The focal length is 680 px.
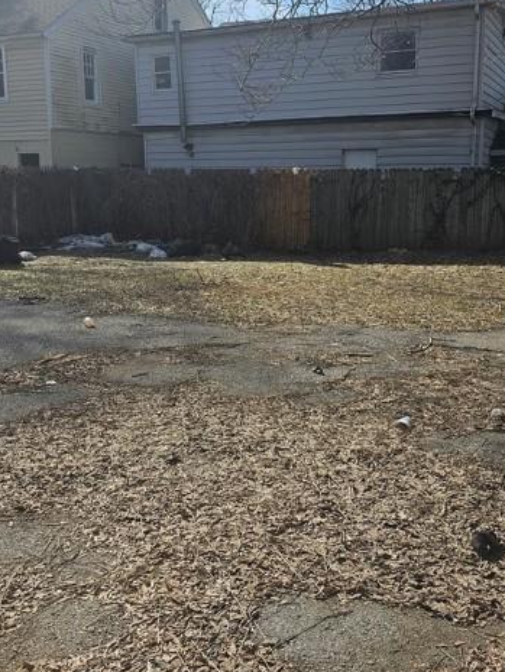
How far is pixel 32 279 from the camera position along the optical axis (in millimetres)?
10237

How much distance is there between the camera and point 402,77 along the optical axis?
50.7 ft

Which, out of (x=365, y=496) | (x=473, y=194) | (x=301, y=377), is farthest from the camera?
(x=473, y=194)

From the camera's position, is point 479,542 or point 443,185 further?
point 443,185

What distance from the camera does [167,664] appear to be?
2.04 metres

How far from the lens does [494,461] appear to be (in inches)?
134

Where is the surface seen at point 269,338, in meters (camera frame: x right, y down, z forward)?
(0.16, 0.02, 6.22)

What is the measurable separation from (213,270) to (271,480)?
8.47 m

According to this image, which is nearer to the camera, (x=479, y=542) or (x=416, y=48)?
(x=479, y=542)

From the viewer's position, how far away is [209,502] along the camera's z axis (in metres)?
3.03

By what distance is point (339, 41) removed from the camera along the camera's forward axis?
15824 millimetres

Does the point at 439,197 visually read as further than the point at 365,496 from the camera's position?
Yes

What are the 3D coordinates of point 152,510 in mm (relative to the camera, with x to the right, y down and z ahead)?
(-420, 735, 2967)

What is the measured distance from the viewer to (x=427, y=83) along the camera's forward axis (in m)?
15.2

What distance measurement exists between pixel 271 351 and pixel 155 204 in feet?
37.3

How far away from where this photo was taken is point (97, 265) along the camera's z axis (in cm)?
1223

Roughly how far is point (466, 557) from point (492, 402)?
6.31 ft

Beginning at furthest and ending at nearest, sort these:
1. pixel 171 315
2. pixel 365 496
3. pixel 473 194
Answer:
1. pixel 473 194
2. pixel 171 315
3. pixel 365 496

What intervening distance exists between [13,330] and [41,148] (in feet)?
47.0

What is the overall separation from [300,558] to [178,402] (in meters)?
1.99

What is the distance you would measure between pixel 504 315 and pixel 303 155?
1085cm

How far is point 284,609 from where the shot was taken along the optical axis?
2.29m

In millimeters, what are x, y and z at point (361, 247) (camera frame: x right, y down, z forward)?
(2322, -1897, 14481)
